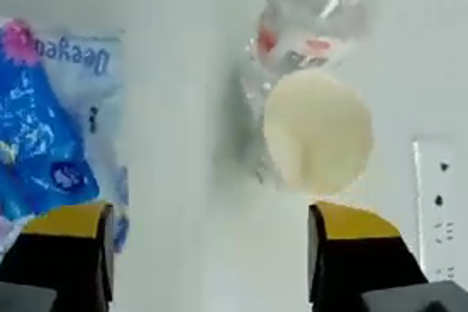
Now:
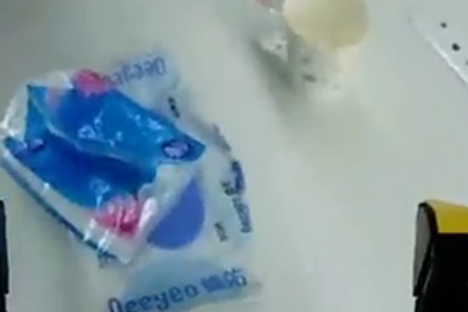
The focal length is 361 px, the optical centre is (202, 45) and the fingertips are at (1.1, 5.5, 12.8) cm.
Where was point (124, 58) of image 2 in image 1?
[71, 28]
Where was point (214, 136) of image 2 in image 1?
[117, 180]
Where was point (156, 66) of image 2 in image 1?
[97, 61]
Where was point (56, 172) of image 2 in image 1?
out of view
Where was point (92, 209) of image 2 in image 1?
out of view
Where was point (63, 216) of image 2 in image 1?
out of view
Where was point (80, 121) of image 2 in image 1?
out of view
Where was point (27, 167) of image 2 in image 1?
out of view
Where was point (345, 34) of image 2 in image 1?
[321, 168]
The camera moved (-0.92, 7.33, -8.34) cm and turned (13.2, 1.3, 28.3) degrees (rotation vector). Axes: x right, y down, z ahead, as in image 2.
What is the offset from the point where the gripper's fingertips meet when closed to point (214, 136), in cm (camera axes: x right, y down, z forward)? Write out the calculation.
Same point in image 1: (117, 180)
Lens distortion: large, but it mostly cancels out here
Without the rotation = (117, 180) rotated by (-13.2, -1.3, -28.3) degrees = (203, 315)
Parallax in y = 315 - 136 = 179 px
Pixels from centre = 315 - 45 = 270 px
Depth = (focal length * move down - pixels from centre * move ahead) / parallax = (361 * 7.33 - 270 * (-8.34)) / 179 = (2646.13 - (-2251.8)) / 179 = 4897.93 / 179 = 27.4 cm
Right of the camera: about 0.9 cm
Down from the camera: about 7.1 cm
Offset = (right, down, depth) - fingertips = (0.9, 7.1, 27.4) - (1.1, 5.5, 12.8) = (-0.2, 1.6, 14.6) cm
Between the fingers? no
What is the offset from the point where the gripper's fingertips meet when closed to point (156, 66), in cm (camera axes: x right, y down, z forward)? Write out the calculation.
Same point in image 1: (97, 61)
Lens distortion: small
Without the rotation = (97, 61) rotated by (-13.2, -1.3, -28.3) degrees = (125, 198)
Parallax in y = 198 - 66 = 132 px
Pixels from centre = 198 - 45 = 153 px
Depth = (focal length * move down - pixels from centre * move ahead) / parallax = (361 * 7.33 - 153 * (-8.34)) / 132 = (2646.13 - (-1276.02)) / 132 = 3922.15 / 132 = 29.7 cm
Right of the camera = (x - centre x) * depth / focal length = (156 - 202) * 29.7 / 361 = -3.8 cm
Down from the camera = (y - centre y) * depth / focal length = (66 - 45) * 29.7 / 361 = 1.7 cm
Offset = (right, down, depth) - fingertips = (-3.8, 1.7, 29.7) - (1.1, 5.5, 12.8) = (-4.9, -3.8, 16.9) cm
Between the fingers? no
